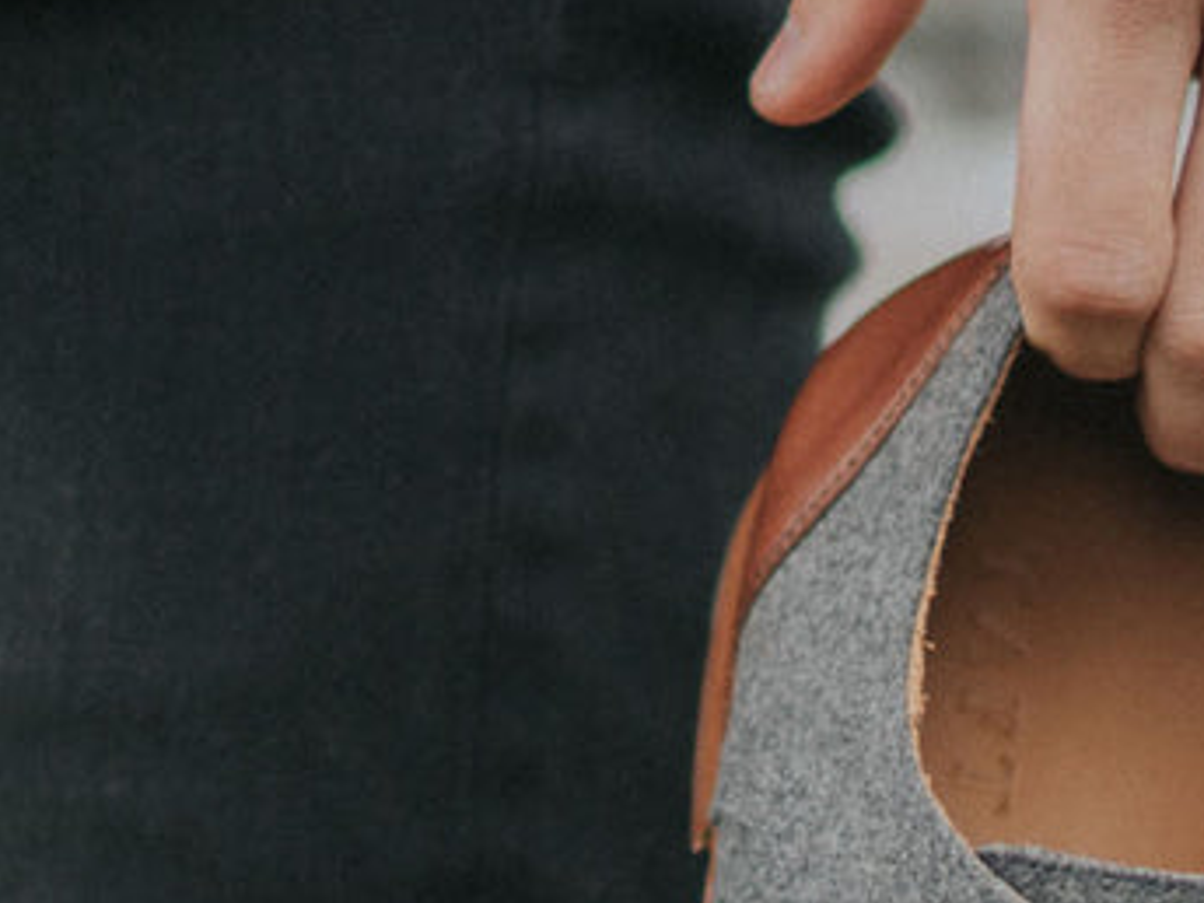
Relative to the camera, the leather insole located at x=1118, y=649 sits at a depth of 80.7cm.
